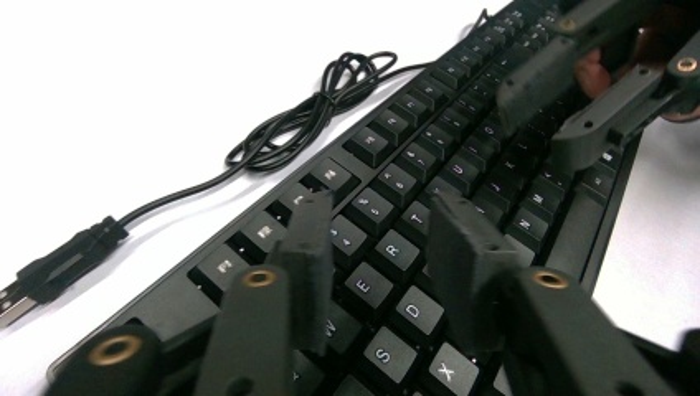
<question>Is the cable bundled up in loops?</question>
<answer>Yes, it's looped and bundled</answer>
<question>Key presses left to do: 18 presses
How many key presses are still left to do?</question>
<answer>There are 18 key presses left to do.</answer>
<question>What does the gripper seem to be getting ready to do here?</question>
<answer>Handle or press a keyboard</answer>
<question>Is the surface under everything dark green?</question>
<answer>No, the surface is white.</answer>
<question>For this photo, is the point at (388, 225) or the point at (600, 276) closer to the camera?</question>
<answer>The point at (388, 225).</answer>
